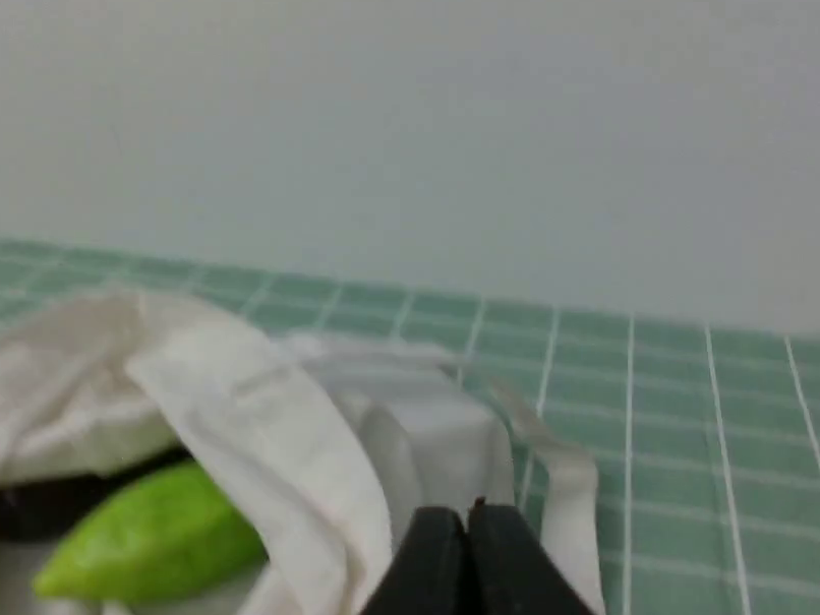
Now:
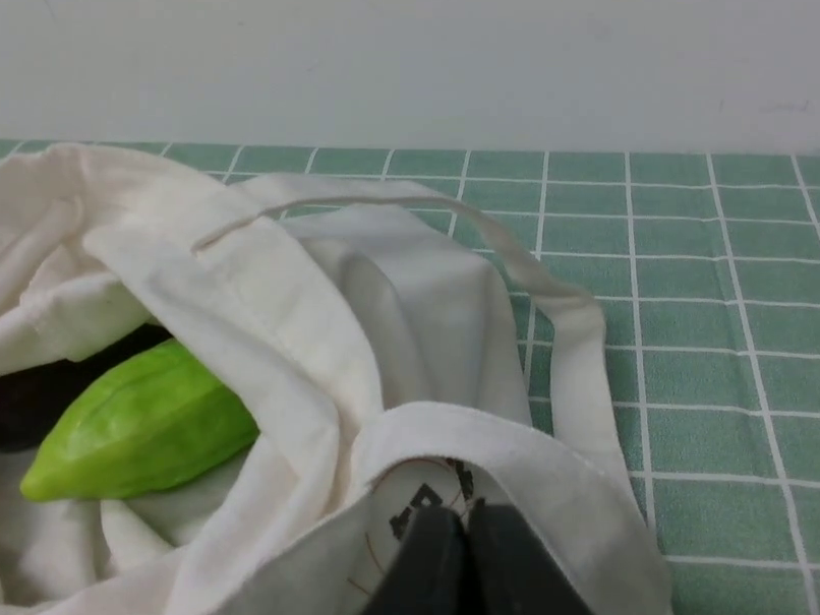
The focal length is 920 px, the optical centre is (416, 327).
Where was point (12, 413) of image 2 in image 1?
[34, 513]
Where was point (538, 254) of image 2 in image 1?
[540, 409]
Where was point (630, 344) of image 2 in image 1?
[620, 501]
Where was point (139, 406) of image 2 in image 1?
[157, 522]
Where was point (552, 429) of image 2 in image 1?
hidden
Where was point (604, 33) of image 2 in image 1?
[615, 207]
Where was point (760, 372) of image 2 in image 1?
[740, 539]
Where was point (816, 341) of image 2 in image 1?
[794, 516]
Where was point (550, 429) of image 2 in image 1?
hidden
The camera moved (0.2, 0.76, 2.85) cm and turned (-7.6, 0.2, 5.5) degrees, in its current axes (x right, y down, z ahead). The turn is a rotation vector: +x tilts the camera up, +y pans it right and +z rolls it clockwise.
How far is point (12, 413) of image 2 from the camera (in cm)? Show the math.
Match in image 1: (34, 513)
Lens distortion: small
Without the rotation = (34, 513) rotated by (7.6, -0.2, -5.5) degrees = (51, 424)
Parallax in x = 51 - 12 = 39 px
Pixels from centre = 51 - 416 = -365 px
Depth = (focal length × move right - pixels from centre × move ahead) / parallax = (920 × 0.2 - (-365) × 2.85) / 39 = (184 - (-1040.25)) / 39 = 1224.25 / 39 = 31.4 cm
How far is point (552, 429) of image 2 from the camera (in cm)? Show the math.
Match in image 1: hidden, so can't triangulate
Depth by eye ≈ 36.0 cm
